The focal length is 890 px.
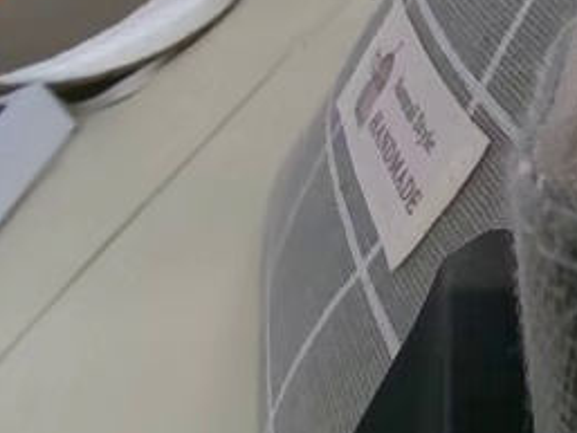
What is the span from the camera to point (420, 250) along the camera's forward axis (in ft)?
0.401

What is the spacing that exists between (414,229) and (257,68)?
0.251 m

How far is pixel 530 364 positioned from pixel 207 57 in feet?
1.203

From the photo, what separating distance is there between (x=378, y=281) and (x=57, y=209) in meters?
0.242

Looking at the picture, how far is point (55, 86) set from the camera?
0.419 m

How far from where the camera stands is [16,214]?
372 mm

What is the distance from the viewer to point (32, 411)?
245mm

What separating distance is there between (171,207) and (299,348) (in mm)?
156

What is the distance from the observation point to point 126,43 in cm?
41.8

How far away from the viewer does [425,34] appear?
0.145 m

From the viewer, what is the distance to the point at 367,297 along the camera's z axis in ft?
0.438

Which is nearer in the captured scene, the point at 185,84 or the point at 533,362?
the point at 533,362

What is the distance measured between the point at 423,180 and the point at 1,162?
0.924 ft

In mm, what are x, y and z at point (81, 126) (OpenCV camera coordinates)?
(-91, -41, 419)

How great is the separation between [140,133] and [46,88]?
0.203ft

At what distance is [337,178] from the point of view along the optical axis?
160 millimetres

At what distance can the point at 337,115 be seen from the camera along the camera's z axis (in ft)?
0.561

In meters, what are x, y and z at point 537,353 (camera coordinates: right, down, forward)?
(0.016, 0.009, 0.056)

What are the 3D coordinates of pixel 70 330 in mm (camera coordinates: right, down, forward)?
(-61, 33, 271)
